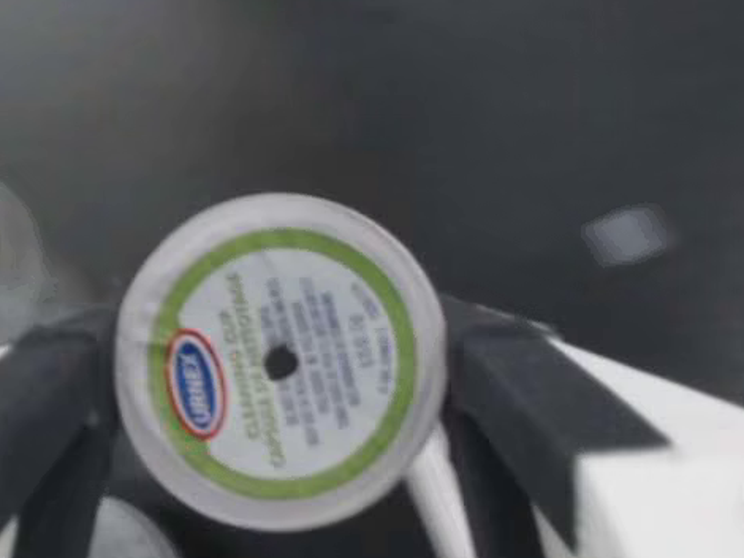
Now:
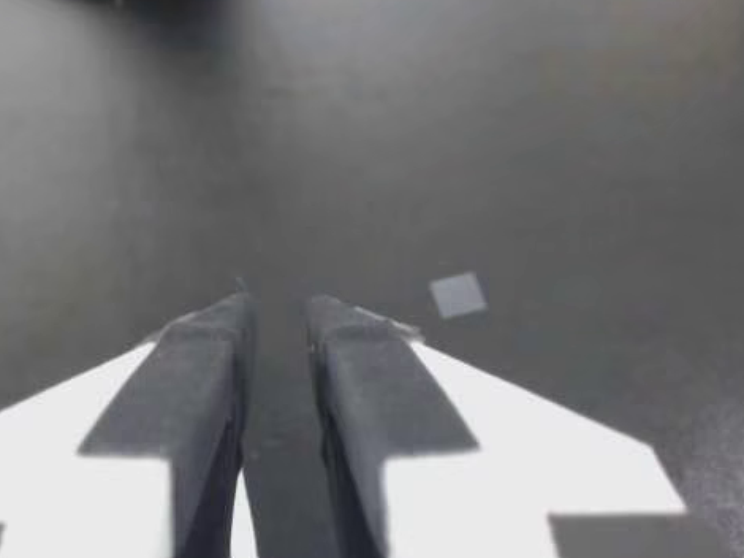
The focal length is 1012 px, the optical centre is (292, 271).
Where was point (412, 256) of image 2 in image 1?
[569, 193]
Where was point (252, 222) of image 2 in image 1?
[386, 181]
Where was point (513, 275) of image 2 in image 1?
[690, 199]
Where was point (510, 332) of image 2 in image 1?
[695, 271]
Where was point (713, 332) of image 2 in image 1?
out of view
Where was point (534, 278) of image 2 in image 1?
[715, 199]
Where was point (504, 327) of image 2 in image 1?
[687, 266]
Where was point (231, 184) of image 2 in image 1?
[354, 137]
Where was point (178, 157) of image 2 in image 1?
[290, 114]
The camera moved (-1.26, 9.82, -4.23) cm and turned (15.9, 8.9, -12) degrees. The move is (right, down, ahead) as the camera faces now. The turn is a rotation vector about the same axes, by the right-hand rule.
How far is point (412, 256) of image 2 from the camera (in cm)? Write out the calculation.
Same point in image 1: (569, 193)
Lens distortion: small
Corrected for the turn = (569, 193) rotated by (-15.9, -8.9, 12) degrees = (391, 517)
Shift in y = 517 − 256 = 261 px
Pixels from centre = 517 − 271 = 246 px
Depth = (focal length × move down − pixels from centre × move ahead) / shift = (1012 × 9.82 − 246 × (-4.23)) / 261 = (9937.84 − (-1040.58)) / 261 = 10978.42 / 261 = 42.1 cm
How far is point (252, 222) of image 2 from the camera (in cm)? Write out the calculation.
Same point in image 1: (386, 181)
Lens distortion: small
Corrected for the turn = (386, 181) rotated by (-15.9, -8.9, 12) degrees = (216, 468)
Shift in y = 468 − 222 = 246 px
Pixels from centre = 468 − 271 = 197 px
Depth = (focal length × move down − pixels from centre × move ahead) / shift = (1012 × 9.82 − 197 × (-4.23)) / 246 = (9937.84 − (-833.31)) / 246 = 10771.15 / 246 = 43.8 cm
